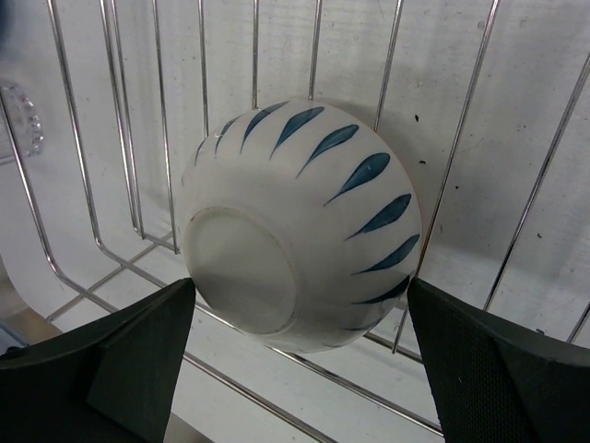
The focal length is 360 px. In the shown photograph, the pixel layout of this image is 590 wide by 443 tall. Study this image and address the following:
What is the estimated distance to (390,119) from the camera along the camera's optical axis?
0.537 feet

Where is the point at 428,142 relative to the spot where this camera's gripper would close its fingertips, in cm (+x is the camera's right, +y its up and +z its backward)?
(5.7, 5.5, -1.0)

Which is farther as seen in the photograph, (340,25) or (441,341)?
(340,25)

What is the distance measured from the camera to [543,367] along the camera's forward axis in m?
0.064

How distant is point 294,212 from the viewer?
0.117 metres

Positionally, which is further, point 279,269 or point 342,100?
point 342,100

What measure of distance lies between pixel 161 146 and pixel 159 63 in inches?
2.10

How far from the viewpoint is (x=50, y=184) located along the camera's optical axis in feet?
1.139

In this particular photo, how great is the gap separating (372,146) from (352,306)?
59mm

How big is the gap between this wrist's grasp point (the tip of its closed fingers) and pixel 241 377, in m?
0.197

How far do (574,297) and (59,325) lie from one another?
0.559m

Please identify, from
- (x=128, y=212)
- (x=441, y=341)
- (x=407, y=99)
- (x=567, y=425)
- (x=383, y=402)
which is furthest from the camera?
(x=128, y=212)

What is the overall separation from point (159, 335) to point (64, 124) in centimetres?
26.7

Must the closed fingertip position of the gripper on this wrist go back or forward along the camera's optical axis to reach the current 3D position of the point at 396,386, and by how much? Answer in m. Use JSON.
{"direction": "forward", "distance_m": 0.073}

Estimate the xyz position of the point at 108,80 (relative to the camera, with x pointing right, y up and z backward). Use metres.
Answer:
(-0.135, 0.102, -0.250)

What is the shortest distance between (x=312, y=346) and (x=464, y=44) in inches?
5.16

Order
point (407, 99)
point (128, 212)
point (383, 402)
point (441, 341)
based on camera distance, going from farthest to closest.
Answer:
1. point (128, 212)
2. point (383, 402)
3. point (407, 99)
4. point (441, 341)

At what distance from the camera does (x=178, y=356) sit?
0.127 metres

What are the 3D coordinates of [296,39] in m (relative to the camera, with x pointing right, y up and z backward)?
(-0.003, 0.089, -0.172)

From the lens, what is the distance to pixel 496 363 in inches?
3.14

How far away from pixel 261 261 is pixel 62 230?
0.340 meters

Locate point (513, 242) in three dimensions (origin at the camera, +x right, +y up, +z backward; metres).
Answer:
(0.091, -0.007, -0.156)

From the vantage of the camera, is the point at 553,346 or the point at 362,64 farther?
the point at 362,64

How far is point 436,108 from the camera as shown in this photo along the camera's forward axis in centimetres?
15.2

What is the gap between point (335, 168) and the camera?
0.120 metres

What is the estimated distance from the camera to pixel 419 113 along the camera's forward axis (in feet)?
0.513

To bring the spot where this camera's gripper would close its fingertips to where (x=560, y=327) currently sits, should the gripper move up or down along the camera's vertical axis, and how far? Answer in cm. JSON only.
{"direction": "down", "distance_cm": 2.7}
